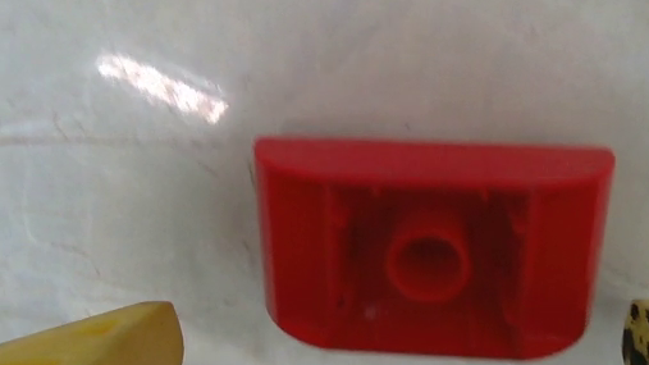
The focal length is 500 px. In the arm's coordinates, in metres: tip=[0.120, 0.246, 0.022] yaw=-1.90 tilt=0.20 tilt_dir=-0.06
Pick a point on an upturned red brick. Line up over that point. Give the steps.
Upturned red brick: at (430, 243)
Spot straight below the gripper: (401, 327)
Offset right in the picture ~ 0.005 m
Offset up in the picture ~ 0.020 m
Picture right, in the arm's axes = (cos(yaw), sin(yaw)) = (cos(-1.90), sin(-1.90)) = (-0.323, -0.946)
Picture up, in the arm's axes = (-sin(yaw), cos(yaw)) = (0.946, -0.323)
Move = offset right * picture right + offset up * picture up = 0.005 * (-0.323, -0.946) + 0.020 * (0.946, -0.323) = (0.017, -0.011) m
New position = tip + move = (0.120, 0.246) + (0.017, -0.011) = (0.137, 0.235) m
Length of the move = sqrt(0.017**2 + (-0.011)**2) = 0.02025 m
Lined up before moving (within 0.02 m)? 0.02025 >= 0.02, so no
